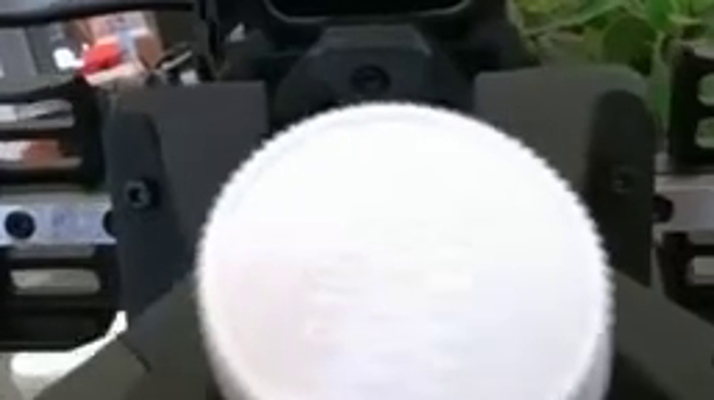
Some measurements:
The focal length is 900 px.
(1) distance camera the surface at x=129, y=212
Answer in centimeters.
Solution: 16.1 centimeters
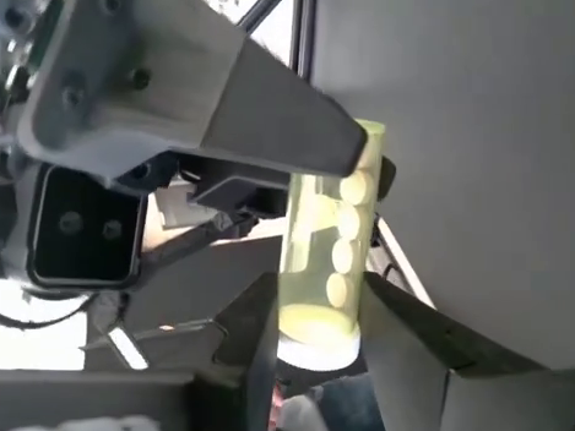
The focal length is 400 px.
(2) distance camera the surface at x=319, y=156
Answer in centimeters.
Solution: 9.3 centimeters
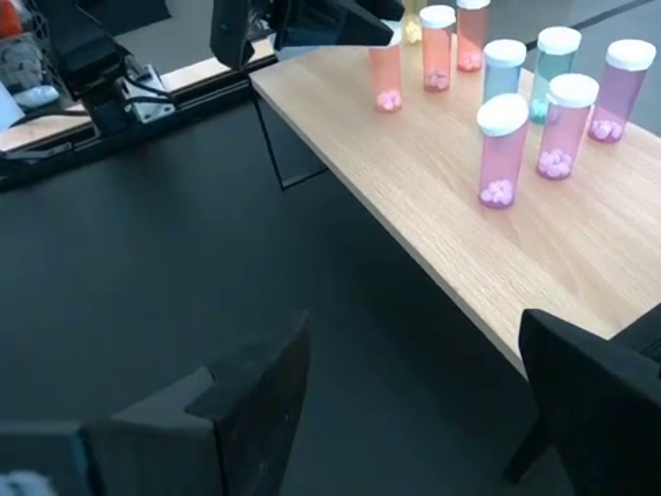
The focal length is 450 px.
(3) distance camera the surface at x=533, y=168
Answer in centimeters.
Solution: 29.3 centimeters
